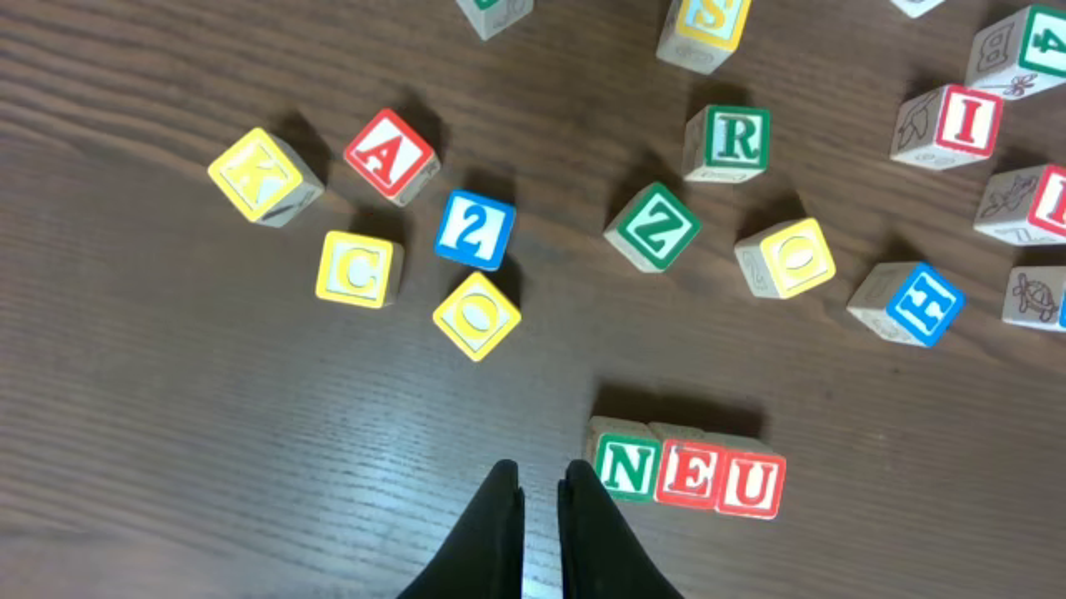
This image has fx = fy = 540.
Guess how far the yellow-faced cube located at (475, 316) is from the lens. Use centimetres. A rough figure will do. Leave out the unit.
24
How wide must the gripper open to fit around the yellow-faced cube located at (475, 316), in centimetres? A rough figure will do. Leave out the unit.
3
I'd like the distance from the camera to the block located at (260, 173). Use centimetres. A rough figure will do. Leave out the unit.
23
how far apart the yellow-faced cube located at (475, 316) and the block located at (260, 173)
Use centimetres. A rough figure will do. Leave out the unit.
11
